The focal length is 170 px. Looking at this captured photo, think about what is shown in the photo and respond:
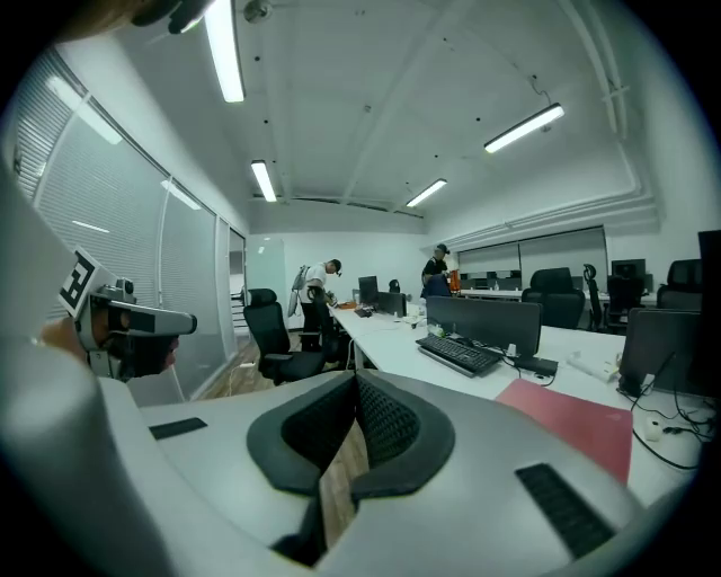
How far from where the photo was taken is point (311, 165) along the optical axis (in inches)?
117.14

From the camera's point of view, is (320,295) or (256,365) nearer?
(320,295)

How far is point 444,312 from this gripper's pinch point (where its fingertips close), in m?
1.142

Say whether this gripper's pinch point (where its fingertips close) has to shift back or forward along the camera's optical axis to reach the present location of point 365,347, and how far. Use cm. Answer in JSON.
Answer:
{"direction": "forward", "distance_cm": 88.6}

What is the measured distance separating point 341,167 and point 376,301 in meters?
2.935

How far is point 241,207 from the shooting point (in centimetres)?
304.5

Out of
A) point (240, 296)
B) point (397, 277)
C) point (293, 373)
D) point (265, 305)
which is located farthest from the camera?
point (397, 277)

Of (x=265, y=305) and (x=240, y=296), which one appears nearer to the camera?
(x=265, y=305)

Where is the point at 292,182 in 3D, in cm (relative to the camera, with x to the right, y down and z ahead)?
(-154.6, -244.2, 348.7)

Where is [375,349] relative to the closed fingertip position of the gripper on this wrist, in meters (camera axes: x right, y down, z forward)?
(0.106, 0.315, 0.845)

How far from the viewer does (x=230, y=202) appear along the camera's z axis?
2.501 meters

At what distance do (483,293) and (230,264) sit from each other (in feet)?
18.017

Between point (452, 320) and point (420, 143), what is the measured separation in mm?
3030

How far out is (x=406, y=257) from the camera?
15.961ft

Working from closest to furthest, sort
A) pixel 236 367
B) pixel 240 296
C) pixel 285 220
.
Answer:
pixel 236 367 → pixel 240 296 → pixel 285 220

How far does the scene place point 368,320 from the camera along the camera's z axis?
1715mm

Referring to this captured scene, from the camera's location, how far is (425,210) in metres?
5.014

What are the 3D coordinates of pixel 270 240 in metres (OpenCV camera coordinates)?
(-2.104, -1.102, 3.774)

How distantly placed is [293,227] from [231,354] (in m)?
3.124

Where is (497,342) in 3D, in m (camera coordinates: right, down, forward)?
(0.701, 0.281, 0.702)

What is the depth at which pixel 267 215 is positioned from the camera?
3.791 metres

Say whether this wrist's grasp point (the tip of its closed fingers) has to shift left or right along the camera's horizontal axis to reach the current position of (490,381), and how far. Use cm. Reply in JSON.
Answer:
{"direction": "right", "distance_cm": 49.2}

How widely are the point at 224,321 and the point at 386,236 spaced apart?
4.332 meters

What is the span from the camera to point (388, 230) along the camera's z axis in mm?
4780

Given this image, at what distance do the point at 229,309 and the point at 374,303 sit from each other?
243.7 cm

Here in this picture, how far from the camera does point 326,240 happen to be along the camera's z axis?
4220 millimetres

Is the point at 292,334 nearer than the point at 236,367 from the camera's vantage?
No
